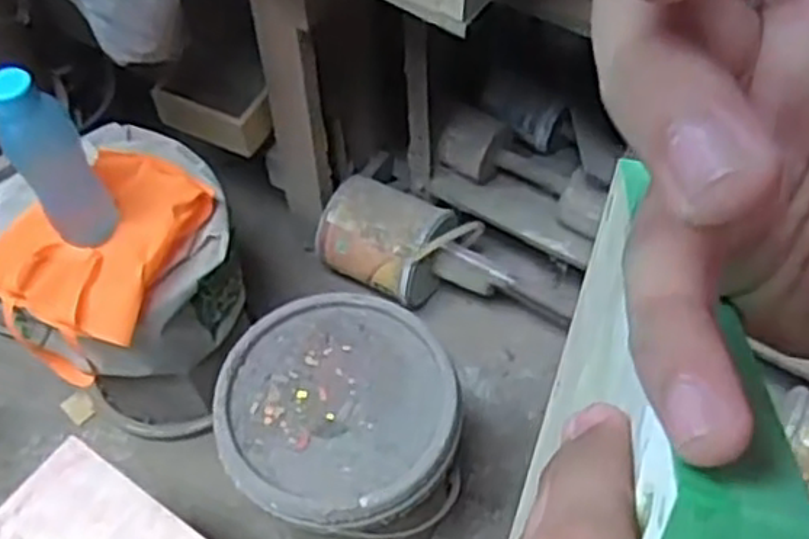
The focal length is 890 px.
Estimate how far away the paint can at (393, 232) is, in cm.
158.6
